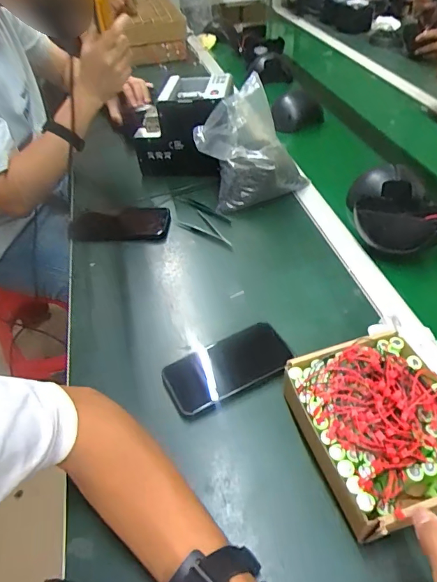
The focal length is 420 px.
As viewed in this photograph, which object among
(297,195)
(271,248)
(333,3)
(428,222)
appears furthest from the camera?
(333,3)

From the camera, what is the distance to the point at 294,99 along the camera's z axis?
98.1cm

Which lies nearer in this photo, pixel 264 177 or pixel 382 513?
pixel 382 513

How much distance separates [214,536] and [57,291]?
0.808 m

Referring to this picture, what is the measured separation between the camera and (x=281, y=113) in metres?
0.961

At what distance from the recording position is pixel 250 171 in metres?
0.696

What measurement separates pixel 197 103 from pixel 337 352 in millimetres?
520

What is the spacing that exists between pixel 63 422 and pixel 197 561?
15.4 centimetres

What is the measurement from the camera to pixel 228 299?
0.585 m

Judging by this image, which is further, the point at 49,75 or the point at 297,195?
the point at 49,75

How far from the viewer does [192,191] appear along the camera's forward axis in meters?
0.788

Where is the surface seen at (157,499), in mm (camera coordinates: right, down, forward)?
(-49, 166, 336)

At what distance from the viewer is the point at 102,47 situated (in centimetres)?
75.4

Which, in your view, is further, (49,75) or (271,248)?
(49,75)

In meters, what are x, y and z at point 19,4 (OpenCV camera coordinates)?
(-0.416, -0.600, 0.881)

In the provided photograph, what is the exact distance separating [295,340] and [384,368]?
0.451ft

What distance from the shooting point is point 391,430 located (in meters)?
0.354

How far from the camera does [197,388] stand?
0.465 metres

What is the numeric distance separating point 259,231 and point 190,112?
10.03 inches

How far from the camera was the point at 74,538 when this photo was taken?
0.373m

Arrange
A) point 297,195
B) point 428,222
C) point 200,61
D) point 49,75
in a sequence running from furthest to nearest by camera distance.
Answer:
1. point 200,61
2. point 49,75
3. point 297,195
4. point 428,222

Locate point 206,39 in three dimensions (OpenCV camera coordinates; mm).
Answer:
(-44, -900, 1503)

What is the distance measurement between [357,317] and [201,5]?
2.200 meters
